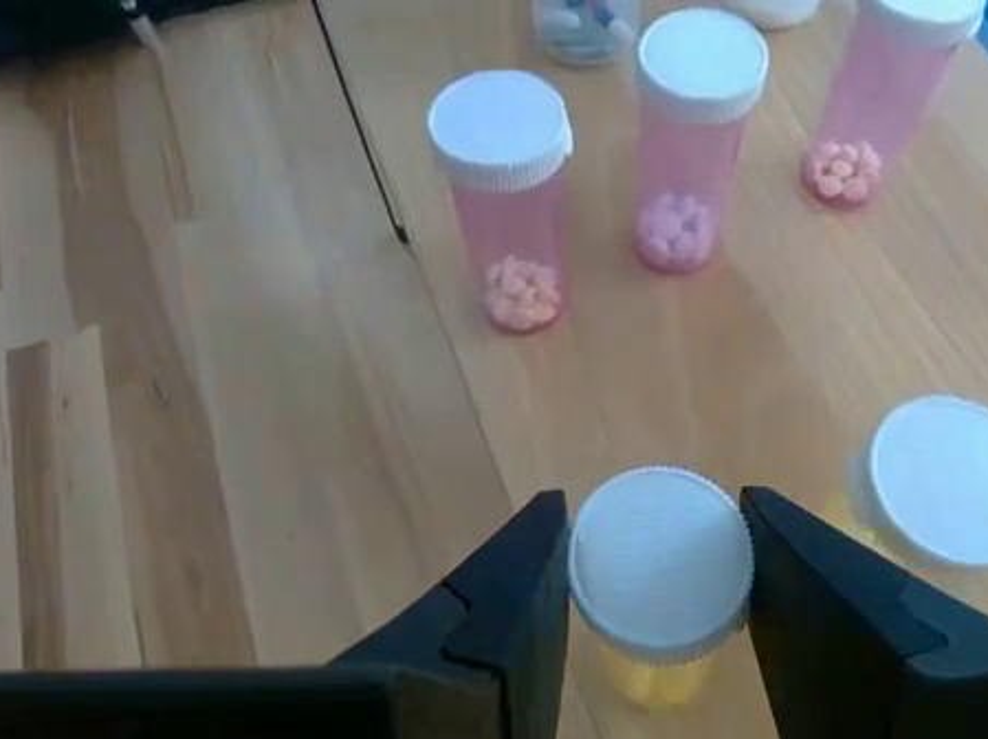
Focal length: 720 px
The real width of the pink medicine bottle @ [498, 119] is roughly 0.9in.
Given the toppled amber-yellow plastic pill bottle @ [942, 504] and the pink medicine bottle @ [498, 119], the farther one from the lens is the pink medicine bottle.
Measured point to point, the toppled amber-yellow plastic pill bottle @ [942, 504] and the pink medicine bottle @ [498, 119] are 4.0in apart.
